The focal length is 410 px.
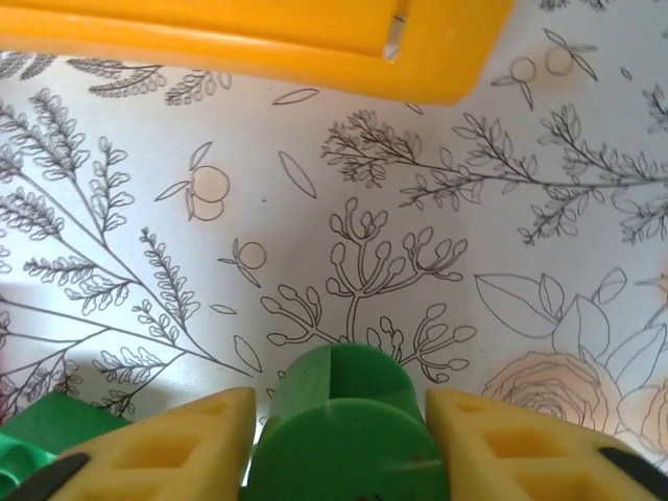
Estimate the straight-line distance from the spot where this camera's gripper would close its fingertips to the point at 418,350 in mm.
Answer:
26

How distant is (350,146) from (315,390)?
0.187 ft

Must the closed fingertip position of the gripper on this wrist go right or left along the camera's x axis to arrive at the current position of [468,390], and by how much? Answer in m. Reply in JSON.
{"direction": "right", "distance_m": 0.034}

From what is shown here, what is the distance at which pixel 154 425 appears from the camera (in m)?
0.07

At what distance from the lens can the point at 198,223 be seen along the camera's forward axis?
10.1 centimetres

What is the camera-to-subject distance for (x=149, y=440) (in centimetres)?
6.9

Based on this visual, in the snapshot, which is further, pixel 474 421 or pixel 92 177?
pixel 92 177

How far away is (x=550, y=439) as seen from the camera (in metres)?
0.07

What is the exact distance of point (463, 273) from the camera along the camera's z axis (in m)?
0.10

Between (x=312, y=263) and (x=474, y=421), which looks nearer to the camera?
(x=474, y=421)

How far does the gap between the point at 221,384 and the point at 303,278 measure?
36mm

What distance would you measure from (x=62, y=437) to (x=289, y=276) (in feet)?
0.21

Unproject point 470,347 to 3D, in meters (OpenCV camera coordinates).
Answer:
(0.035, 0.025, 0.107)

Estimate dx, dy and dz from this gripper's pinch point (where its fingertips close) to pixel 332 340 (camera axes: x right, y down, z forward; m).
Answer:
(-0.002, -0.012, 0.013)

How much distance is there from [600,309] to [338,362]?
0.231 ft

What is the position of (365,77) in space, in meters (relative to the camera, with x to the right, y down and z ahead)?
(0.005, -0.029, 0.069)

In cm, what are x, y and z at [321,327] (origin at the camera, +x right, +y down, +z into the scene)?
(-0.4, 2.0, 10.5)

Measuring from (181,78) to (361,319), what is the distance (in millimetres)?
74

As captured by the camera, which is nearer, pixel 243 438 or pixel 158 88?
pixel 243 438

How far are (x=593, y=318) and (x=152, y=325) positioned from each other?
0.12m

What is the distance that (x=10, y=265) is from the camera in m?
0.10

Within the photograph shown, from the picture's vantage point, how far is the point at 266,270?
0.339 ft

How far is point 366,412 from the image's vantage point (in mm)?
74

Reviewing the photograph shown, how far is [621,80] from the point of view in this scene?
9.9 cm
